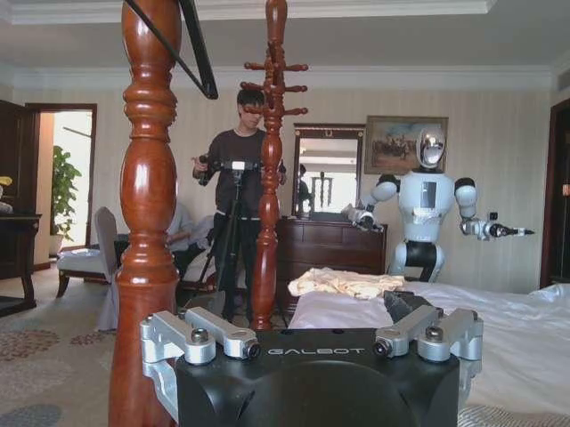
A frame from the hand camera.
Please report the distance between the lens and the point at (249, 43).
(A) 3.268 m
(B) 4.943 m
(A)
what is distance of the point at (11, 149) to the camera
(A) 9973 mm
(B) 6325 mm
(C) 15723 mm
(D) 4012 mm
(D)
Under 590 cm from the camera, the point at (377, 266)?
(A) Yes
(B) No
(A)
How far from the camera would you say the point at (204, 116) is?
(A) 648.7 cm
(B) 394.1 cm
(B)
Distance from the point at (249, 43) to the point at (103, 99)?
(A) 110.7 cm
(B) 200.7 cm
(B)
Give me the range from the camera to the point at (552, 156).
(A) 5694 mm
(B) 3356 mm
(B)
